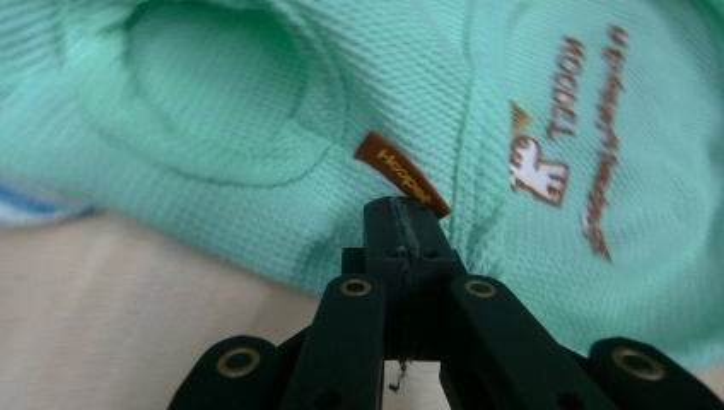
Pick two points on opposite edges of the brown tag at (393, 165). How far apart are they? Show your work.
True span: about 2.8 cm
Opposite edges: (362, 142), (446, 205)
Span in the image = sqrt((446 - 362)^2 + (205 - 142)^2) = 105 px
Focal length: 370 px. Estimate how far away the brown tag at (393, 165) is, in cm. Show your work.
Depth = focal length * true span / span in the image = 370 * 2.8 / 105 = 9.9 cm
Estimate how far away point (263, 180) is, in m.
0.09
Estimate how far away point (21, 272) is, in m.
0.10
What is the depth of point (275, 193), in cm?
9.1
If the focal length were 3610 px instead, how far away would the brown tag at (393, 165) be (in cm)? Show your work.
Depth = focal length * true span / span in the image = 3610 * 2.8 / 105 = 96.3 cm
